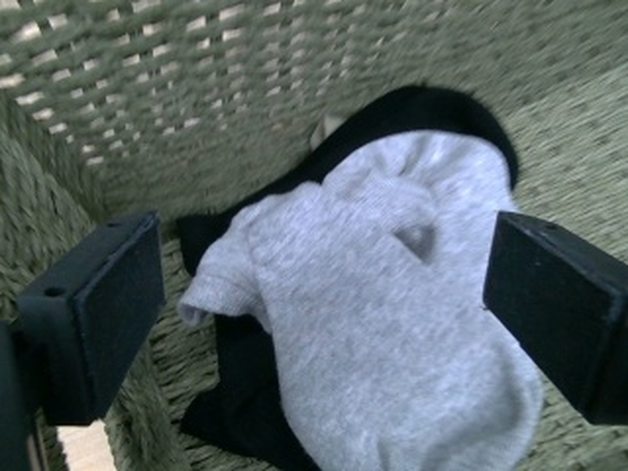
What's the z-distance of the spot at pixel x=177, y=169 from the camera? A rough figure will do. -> 22 centimetres
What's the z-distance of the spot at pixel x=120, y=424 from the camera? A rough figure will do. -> 11 centimetres
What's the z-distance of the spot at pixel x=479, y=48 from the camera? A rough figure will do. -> 24 centimetres
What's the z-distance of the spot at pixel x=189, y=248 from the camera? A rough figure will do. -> 19 centimetres
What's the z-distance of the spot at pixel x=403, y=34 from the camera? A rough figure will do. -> 20 centimetres
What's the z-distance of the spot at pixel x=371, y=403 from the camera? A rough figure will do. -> 14 centimetres
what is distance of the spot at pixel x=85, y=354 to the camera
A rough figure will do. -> 7 centimetres
